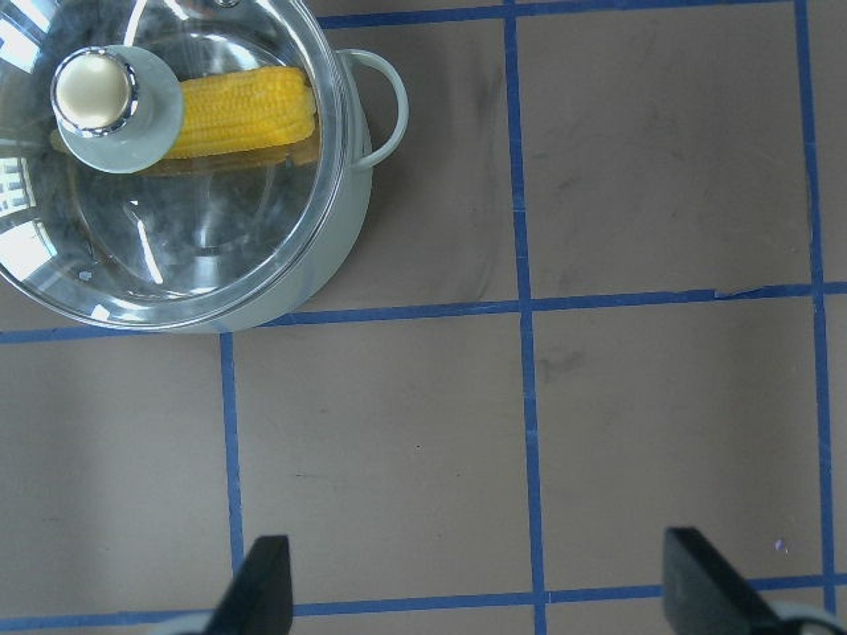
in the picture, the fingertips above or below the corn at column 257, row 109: below
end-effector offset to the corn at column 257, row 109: 12.2 cm left; 17.1 cm up; 25.3 cm forward
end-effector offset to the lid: 20.0 cm left; 8.5 cm up; 29.4 cm forward
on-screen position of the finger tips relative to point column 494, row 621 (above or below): above
